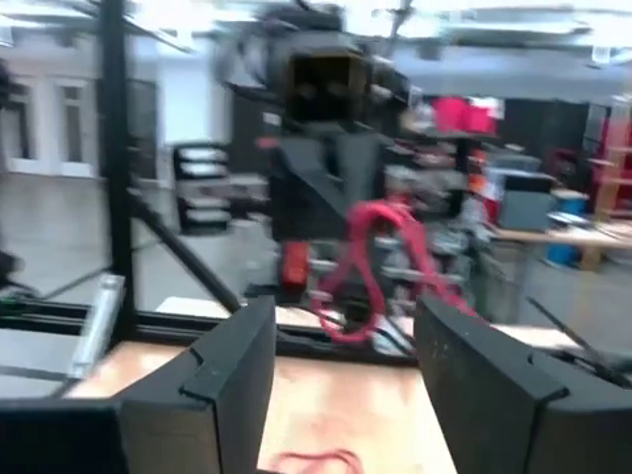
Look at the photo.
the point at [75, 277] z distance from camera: 2940 mm
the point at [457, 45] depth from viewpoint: 4344 mm
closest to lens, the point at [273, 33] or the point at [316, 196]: the point at [316, 196]
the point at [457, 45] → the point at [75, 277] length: 4083 mm
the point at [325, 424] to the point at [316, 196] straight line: 375 mm
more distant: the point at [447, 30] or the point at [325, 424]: the point at [447, 30]
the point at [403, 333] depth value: 666 mm
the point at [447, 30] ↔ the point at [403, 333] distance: 4429 mm
